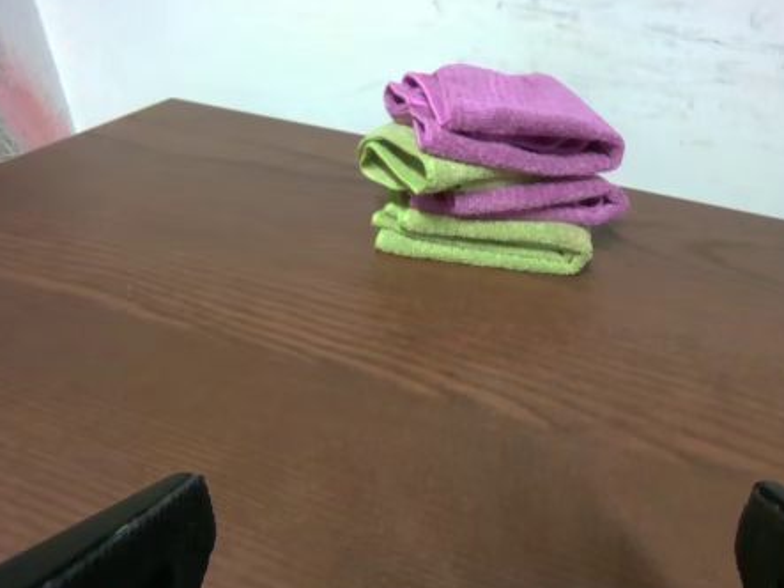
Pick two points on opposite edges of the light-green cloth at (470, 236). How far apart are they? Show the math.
Physical span ≈ 16.4 cm
Endpoints: (372, 220), (590, 257)
Span in the image = √((590 - 372)² + (257 - 220)²) = 221 px
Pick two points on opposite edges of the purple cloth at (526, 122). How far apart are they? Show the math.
Physical span ≈ 16.8 cm
Endpoints: (384, 98), (621, 138)
Span in the image = √((621 - 384)² + (138 - 98)²) = 240 px
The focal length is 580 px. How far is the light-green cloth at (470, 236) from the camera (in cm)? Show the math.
Depth = focal length · physical span / span in the image = 580 · 16.4 / 221 = 43.0 cm
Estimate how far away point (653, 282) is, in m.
0.44
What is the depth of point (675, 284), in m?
0.44
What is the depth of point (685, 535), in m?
0.26
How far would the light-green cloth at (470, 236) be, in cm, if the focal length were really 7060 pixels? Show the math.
Depth = focal length · physical span / span in the image = 7060 · 16.4 / 221 = 523.9 cm
